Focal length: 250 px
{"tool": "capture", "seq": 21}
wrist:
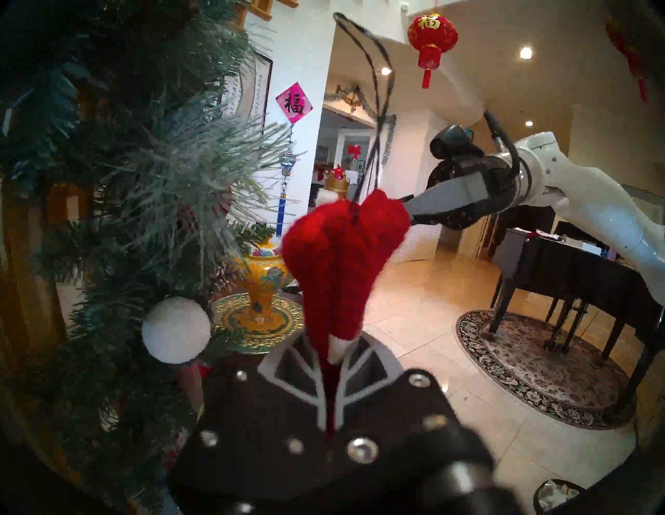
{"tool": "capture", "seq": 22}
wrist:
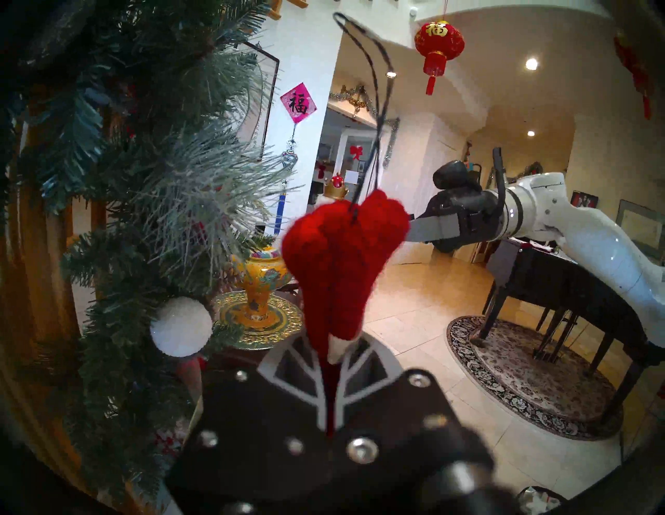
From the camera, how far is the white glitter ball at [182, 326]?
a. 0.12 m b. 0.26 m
b
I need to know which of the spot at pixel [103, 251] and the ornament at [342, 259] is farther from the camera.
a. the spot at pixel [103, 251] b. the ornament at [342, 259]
a
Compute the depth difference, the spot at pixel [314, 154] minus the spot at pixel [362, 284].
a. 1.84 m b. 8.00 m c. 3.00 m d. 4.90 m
a
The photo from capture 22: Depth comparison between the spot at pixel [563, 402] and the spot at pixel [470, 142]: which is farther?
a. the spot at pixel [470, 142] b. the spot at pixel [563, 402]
a
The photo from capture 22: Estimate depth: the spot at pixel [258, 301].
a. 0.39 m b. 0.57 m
b
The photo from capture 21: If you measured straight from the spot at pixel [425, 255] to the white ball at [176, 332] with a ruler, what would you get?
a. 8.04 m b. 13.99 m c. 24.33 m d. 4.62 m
d
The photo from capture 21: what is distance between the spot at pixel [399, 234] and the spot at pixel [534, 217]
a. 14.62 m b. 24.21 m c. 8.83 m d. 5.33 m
d
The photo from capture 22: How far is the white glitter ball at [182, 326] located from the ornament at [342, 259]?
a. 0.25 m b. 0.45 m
a
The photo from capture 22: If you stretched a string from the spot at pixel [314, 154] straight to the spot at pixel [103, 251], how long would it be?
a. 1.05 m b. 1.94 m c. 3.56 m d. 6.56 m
b
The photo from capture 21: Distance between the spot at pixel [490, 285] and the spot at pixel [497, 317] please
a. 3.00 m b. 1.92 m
b
